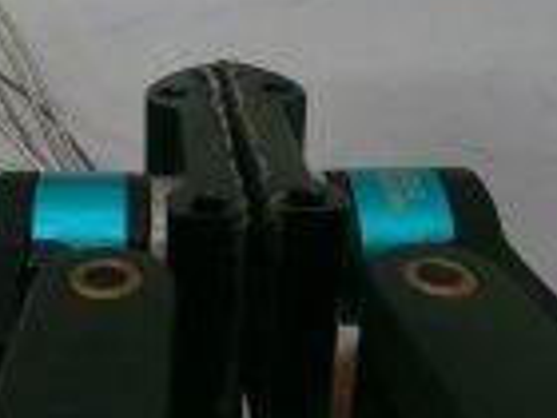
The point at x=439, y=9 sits 0.136 meters from the camera.
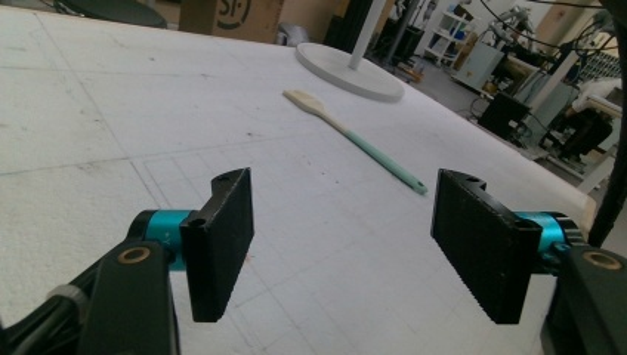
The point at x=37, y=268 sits 0.138 meters from the camera.
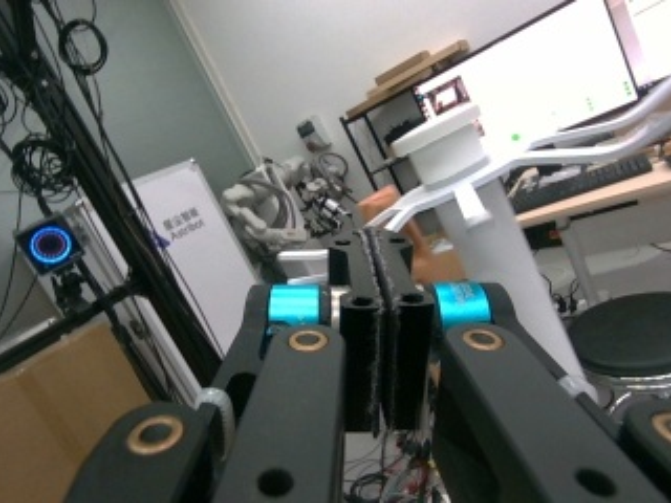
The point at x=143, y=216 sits 1.400 meters from the camera.
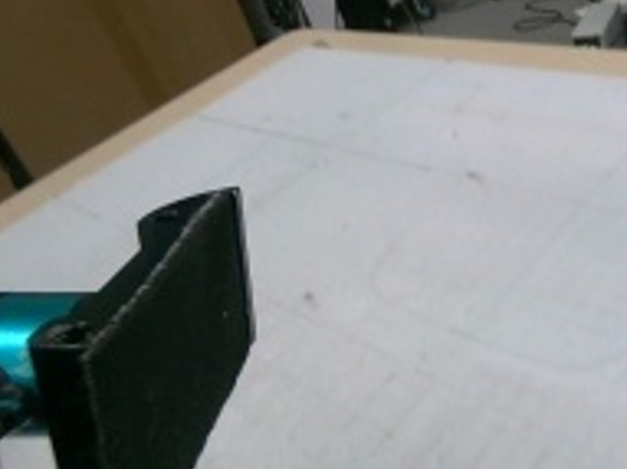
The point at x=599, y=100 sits 0.421 meters from the camera.
